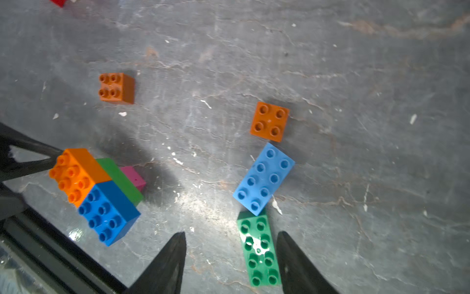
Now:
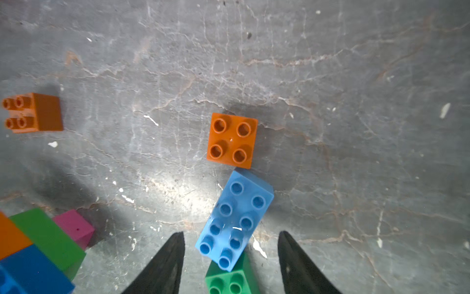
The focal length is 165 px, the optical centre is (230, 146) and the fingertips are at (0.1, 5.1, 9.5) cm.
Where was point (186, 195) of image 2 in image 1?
[225, 162]
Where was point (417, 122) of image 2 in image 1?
[395, 125]
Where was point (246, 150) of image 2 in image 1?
[279, 128]
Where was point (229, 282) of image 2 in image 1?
[255, 223]
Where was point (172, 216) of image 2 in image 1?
[212, 177]
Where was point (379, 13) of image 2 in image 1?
[374, 51]
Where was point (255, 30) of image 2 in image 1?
[290, 51]
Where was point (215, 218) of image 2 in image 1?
[252, 174]
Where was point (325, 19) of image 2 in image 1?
[339, 51]
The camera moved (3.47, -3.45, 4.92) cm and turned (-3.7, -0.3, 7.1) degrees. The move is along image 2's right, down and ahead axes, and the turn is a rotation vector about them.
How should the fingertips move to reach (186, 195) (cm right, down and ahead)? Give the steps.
Same point in image 1: (225, 162)
Lens distortion: small
Corrected for the turn = (225, 162) rotated by (3.7, 0.3, -7.1) degrees = (227, 152)
Disparity in y = 152 - 195 = -43 px
Pixels from centre = 152 - 146 = 6 px
Depth = (focal length × move down - pixels from centre × move ahead) / disparity = (165 × (-3.45) - 6 × 4.92) / (-43) = (-569.25 - 29.52) / (-43) = -598.77 / (-43) = 13.9 cm
Right of the camera ≈ -3.7 cm
Down from the camera ≈ 3.8 cm
From the fingertips = (right, down, depth) - fingertips = (-3.7, 3.8, 13.9) - (0.1, 5.1, 9.5) = (-3.8, -1.3, 4.4) cm
If I closed now, would that point be between the fingertips? no
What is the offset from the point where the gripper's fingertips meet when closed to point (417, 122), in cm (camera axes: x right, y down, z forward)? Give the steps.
Same point in image 1: (395, 125)
Lens distortion: small
Corrected for the turn = (395, 125) rotated by (3.7, 0.3, -7.1) degrees = (395, 93)
Disparity in y = 93 - 122 = -29 px
Pixels from centre = 93 - 146 = -53 px
Depth = (focal length × move down - pixels from centre × move ahead) / disparity = (165 × (-3.45) - (-53) × 4.92) / (-29) = (-569.25 - (-260.76)) / (-29) = -308.49 / (-29) = 10.6 cm
Right of the camera ≈ 12.1 cm
Down from the camera ≈ -1.4 cm
From the fingertips = (right, down, depth) - fingertips = (12.1, -1.4, 10.6) - (0.1, 5.1, 9.5) = (12.0, -6.5, 1.1) cm
If I closed now, would that point be between the fingertips? no
